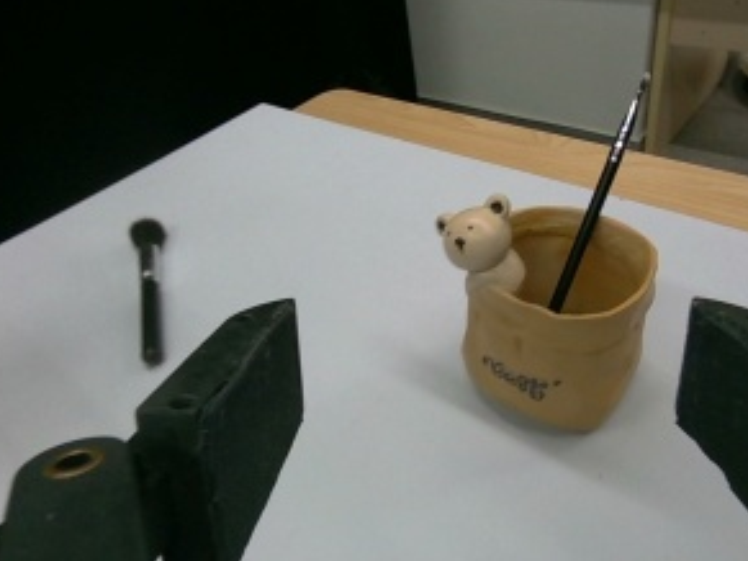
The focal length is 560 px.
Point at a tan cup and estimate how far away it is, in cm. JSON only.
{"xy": [551, 361], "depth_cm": 22.2}
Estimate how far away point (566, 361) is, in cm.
22.0
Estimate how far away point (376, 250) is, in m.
0.376
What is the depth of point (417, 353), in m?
0.304
